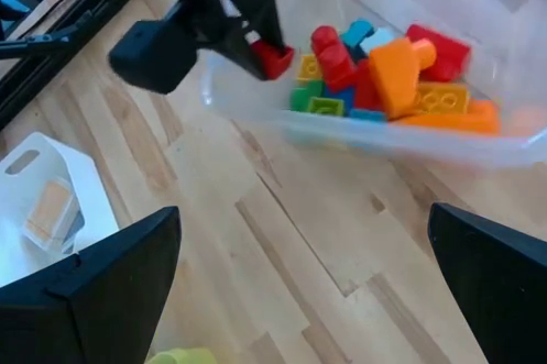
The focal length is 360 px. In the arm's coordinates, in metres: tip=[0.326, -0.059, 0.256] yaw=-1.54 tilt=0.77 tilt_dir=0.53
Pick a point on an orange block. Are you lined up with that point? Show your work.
Orange block: at (400, 57)
Where the gripper would land if lowered straight down: (409, 260)
Gap right in the image ≈ 0.016 m (as if seen from straight overhead; perspective puts the point's pixel left of the landing spot)
Gap up in the image ≈ 0.175 m
Image right, in the arm's axes = (cos(yaw), sin(yaw)) = (cos(-1.54), sin(-1.54)) = (0.031, -1.000)
Image up, in the arm's axes = (-sin(yaw), cos(yaw)) = (1.000, 0.031)
Move = gap right * image right + gap up * image up = 0.016 * (0.031, -1.000) + 0.175 * (1.000, 0.031) = (0.175, -0.011) m
New position = tip + move = (0.326, -0.059) + (0.175, -0.011) = (0.501, -0.070) m
Distance to move = sqrt(0.175^2 + (-0.011)^2) = 0.175 m
Lined up (within 0.02 m)? 0.175 >= 0.02, so no
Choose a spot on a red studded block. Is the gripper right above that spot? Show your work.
Red studded block: at (368, 101)
Where the gripper would land if lowered straight down: (409, 260)
Gap right in the image ≈ -0.018 m
Gap up in the image ≈ 0.148 m
Image right, in the arm's axes = (cos(yaw), sin(yaw)) = (cos(-1.54), sin(-1.54)) = (0.031, -1.000)
Image up, in the arm's axes = (-sin(yaw), cos(yaw)) = (1.000, 0.031)
Move = gap right * image right + gap up * image up = -0.018 * (0.031, -1.000) + 0.148 * (1.000, 0.031) = (0.147, 0.023) m
New position = tip + move = (0.326, -0.059) + (0.147, 0.023) = (0.473, -0.036) m
Distance to move = sqrt(0.147^2 + 0.023^2) = 0.149 m
Lined up (within 0.02 m)? 0.149 >= 0.02, so no
